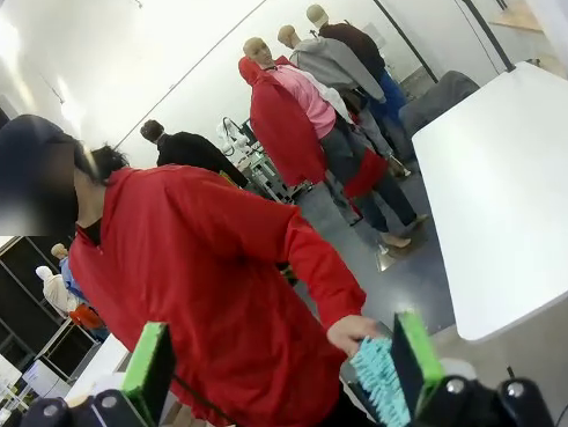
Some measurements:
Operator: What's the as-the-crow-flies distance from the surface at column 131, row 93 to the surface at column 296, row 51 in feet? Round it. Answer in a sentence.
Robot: The estimated distance from the surface at column 296, row 51 to the surface at column 131, row 93 is 9 feet.
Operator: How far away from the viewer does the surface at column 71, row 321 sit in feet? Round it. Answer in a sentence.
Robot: The camera sees the surface at column 71, row 321 at a depth of 19 feet.
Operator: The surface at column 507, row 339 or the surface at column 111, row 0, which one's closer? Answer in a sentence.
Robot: Between the surface at column 507, row 339 and the surface at column 111, row 0, the nearer to the camera turns out to be the surface at column 507, row 339.
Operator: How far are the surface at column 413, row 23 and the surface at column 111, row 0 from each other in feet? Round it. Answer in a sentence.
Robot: From the surface at column 413, row 23 to the surface at column 111, row 0 it is 11 feet.
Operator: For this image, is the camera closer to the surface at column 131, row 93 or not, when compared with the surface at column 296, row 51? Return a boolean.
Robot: false
